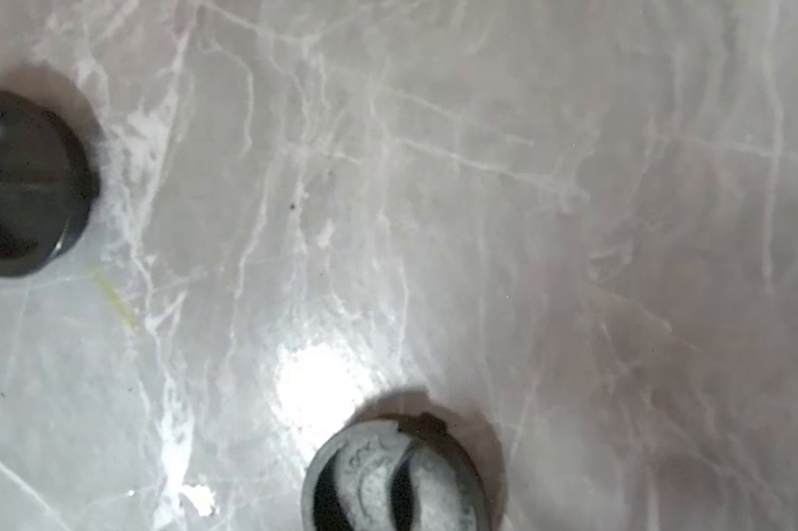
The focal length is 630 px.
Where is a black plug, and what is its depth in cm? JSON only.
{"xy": [396, 527], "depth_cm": 12.3}
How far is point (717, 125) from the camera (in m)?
0.10
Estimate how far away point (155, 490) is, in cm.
13.7
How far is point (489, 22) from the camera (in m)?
0.11
